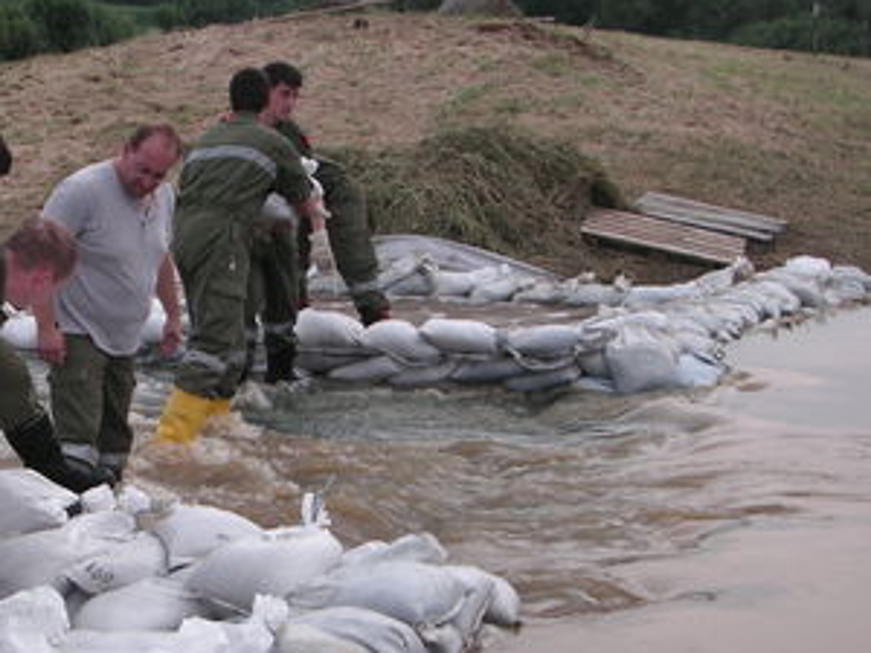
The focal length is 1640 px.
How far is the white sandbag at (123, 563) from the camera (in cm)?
402.7
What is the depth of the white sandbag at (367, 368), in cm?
739.1
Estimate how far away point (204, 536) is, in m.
4.193
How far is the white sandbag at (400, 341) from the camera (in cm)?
734.0
